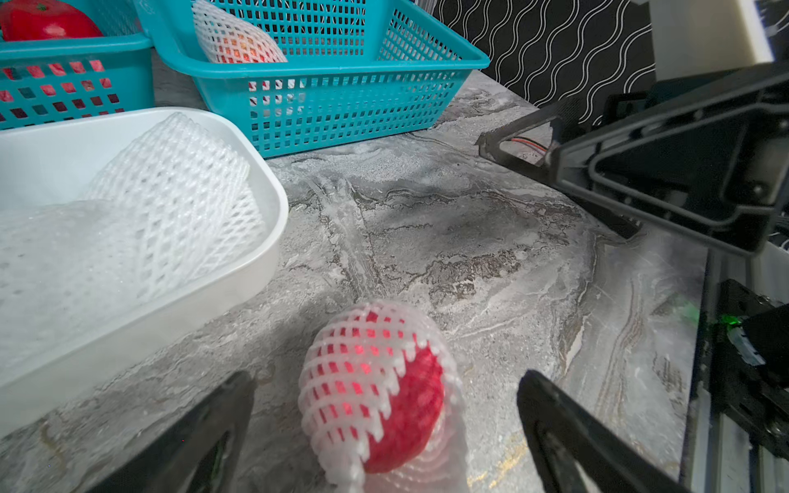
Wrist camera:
[request] How far sideways, vertically and forward or back is the white smooth plastic tub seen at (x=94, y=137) from the tool tip (centimeters)? Return JSON. Positive means right and up and forward.
[reply] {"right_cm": -21.6, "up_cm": 5.5, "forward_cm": 14.8}
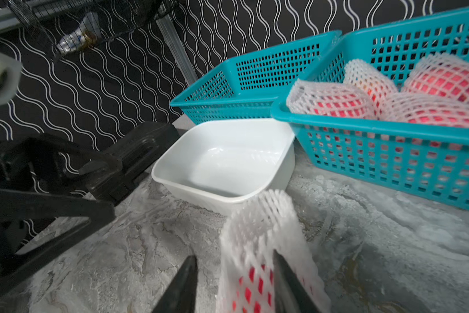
[request] How far sideways, vertically and forward or back is the teal plastic basket seen at (x=455, y=166) from the tool tip (centimeters)? Return JSON. Use signs: + is right and up and forward.
[reply] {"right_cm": 17.6, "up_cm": 1.3, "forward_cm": 7.4}
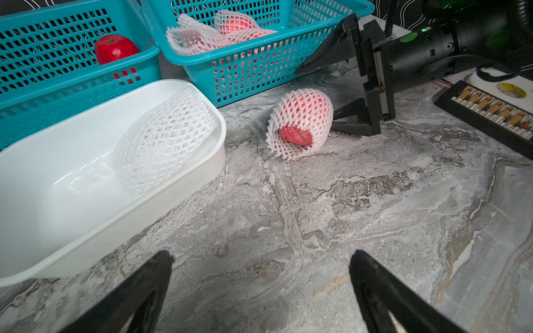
[request] How far sideways, vertically and forward or back is the glossy red apple seen at (x=113, y=46) from the tool tip (centimeters)? Return JSON. Count right and up and forward as positive.
[reply] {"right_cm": -26.1, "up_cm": 10.3, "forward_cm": 31.1}
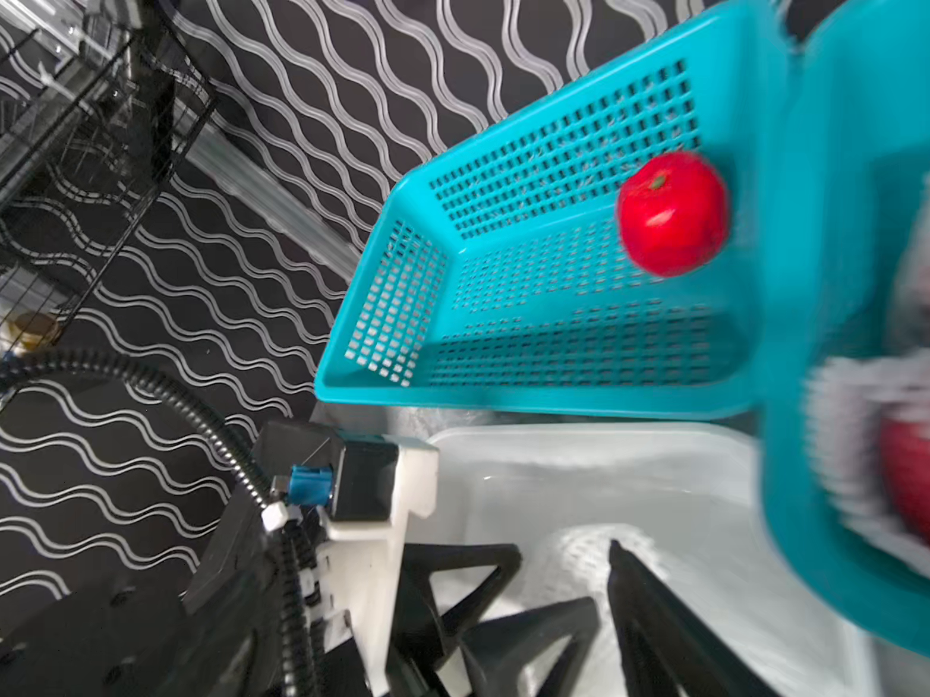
[request] How far sideways, vertically and forward or back is the red apple seen at (x=674, y=196) from the tool tip (centimeters)? Return JSON. Use signs: + is right and up and forward.
[reply] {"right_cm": 14.9, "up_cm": 5.4, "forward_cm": 21.6}
